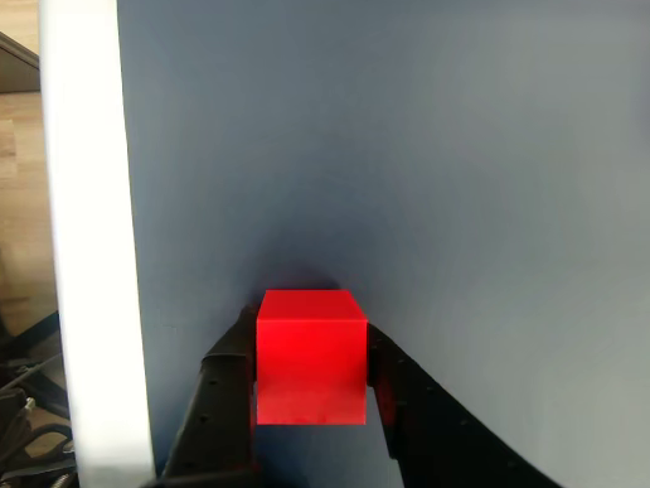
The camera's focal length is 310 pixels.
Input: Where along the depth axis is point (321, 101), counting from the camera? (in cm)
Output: 15.8 cm.
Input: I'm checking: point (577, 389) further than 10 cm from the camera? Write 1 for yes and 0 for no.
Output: 1
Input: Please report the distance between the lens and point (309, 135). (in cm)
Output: 16.0 cm.
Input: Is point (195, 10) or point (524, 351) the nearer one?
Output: Point (195, 10).
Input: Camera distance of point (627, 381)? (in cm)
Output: 19.2 cm.
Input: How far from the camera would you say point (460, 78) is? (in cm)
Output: 16.3 cm.
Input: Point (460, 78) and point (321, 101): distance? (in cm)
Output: 7.2 cm.
